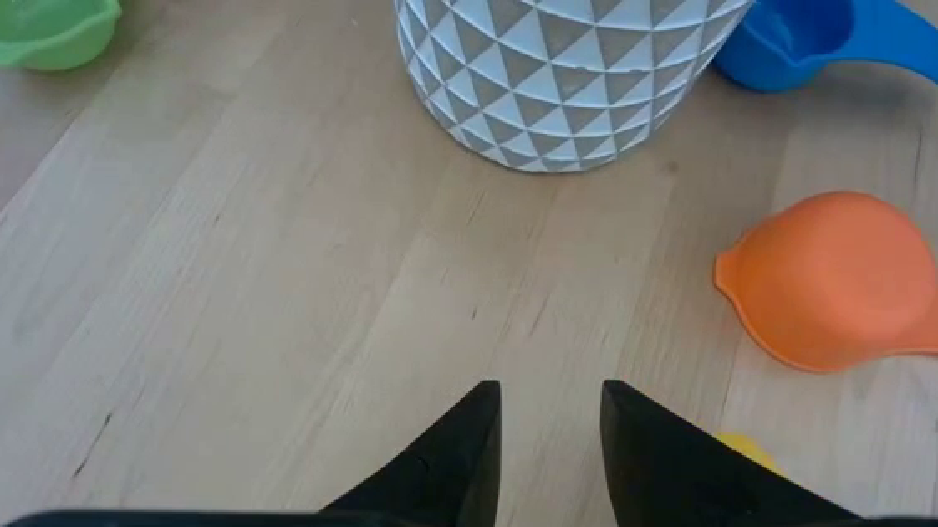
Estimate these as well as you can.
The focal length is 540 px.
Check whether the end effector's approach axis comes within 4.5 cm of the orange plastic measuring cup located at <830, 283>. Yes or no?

No.

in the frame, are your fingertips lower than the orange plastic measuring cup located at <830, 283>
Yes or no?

Yes.

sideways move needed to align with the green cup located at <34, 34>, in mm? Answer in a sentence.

Seen from the wrist camera, the green cup located at <34, 34> is offset from the fingertips by 185 mm left.

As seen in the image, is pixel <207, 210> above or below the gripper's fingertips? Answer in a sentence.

In the image, pixel <207, 210> is above the gripper's fingertips.

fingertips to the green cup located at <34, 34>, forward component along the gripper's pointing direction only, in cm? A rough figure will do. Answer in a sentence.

The forward distance from the fingertips along the gripper's axis to the green cup located at <34, 34> is 13 cm.

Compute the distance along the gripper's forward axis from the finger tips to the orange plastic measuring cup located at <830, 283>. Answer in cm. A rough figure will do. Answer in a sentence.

The remaining forward travel before the fingers are even with the orange plastic measuring cup located at <830, 283> is 9 cm.

